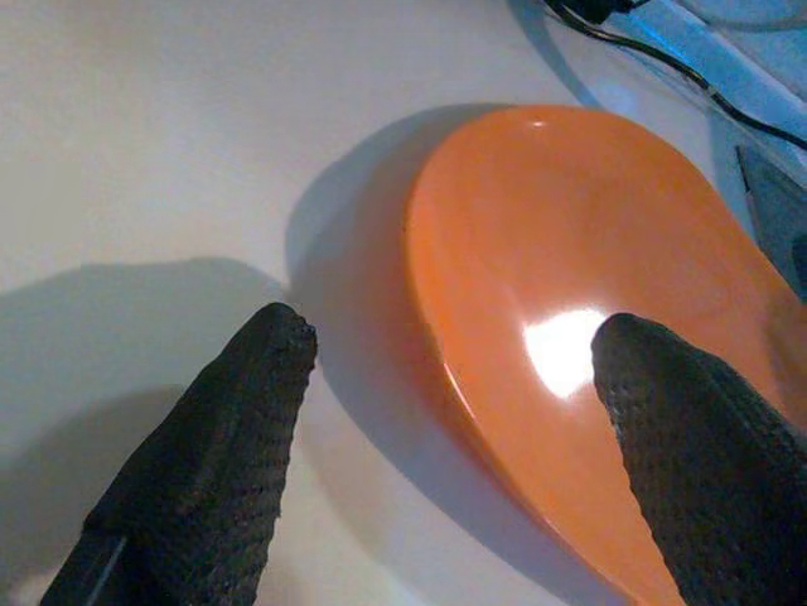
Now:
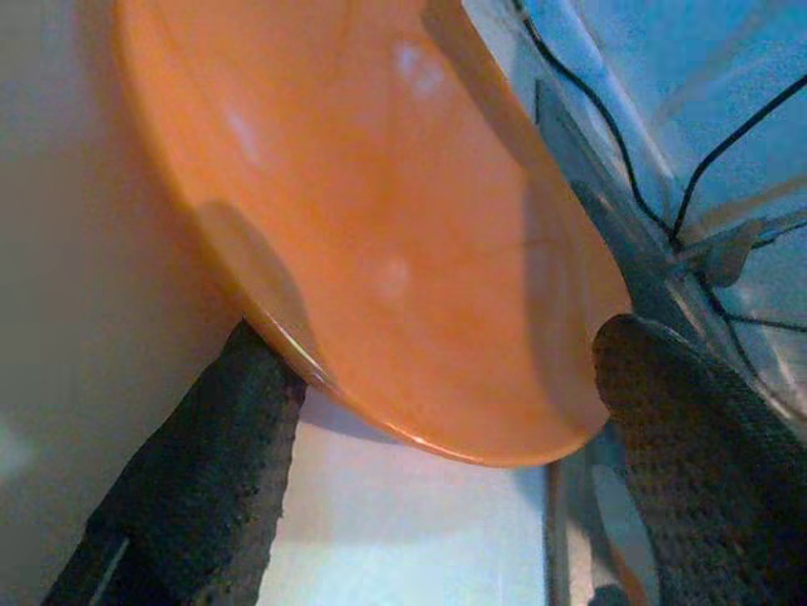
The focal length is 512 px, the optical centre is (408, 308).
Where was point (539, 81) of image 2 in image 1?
[739, 147]
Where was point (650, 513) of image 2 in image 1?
on the gripper
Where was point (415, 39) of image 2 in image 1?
[637, 157]
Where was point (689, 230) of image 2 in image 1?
out of view
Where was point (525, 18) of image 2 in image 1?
[712, 93]
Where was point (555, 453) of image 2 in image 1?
out of view
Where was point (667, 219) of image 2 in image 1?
out of view
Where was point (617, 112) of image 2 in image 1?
out of view
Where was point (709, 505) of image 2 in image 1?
on the gripper
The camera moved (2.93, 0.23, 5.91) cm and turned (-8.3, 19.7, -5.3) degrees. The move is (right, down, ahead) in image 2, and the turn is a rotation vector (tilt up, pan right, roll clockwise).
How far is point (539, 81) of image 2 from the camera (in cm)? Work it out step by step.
In image 1: (739, 147)
Lens distortion: small
With the camera's turn undone = (739, 147) rotated by (8.3, -19.7, 5.3) degrees = (552, 113)
Shift in y = 113 - 81 = 32 px
Pixels from centre = 113 - 308 = -195 px
Depth = (focal length * move down - pixels from centre * move ahead) / shift = (512 * 0.23 - (-195) * 5.91) / 32 = (117.76 - (-1152.45)) / 32 = 1270.21 / 32 = 39.7 cm
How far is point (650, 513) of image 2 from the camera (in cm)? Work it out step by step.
In image 1: it moves with the camera, so can't triangulate
Depth ~ 7.9 cm
